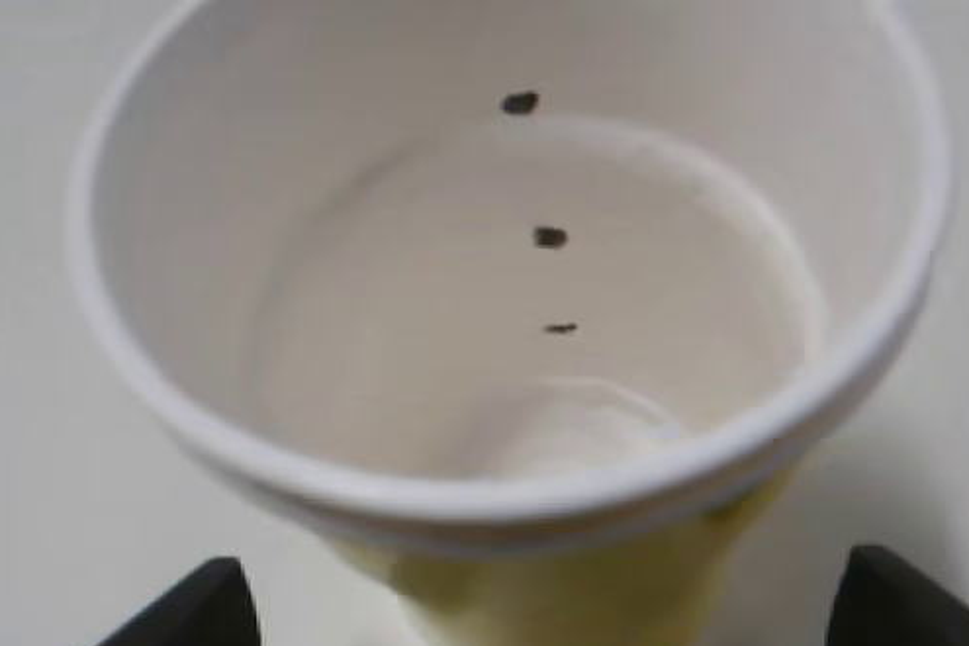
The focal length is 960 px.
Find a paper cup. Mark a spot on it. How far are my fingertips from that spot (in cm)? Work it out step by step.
Where the fingertips would meet: at (549, 635), depth ≈ 12.1 cm
Paper cup: at (500, 284), depth ≈ 13.4 cm
Forward = object depth - fingertip depth = 13.4 - 12.1 = 1.3 cm
Right of the fingertips ≈ -0.7 cm
Down from the fingertips ≈ -4.6 cm
Total distance = √(forward² + right² + down²) = √(1.3² + (-0.7)² + (-4.6)²) = 4.8 cm
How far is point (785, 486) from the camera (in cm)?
15.0
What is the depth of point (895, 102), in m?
0.083
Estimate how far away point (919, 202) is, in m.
0.077
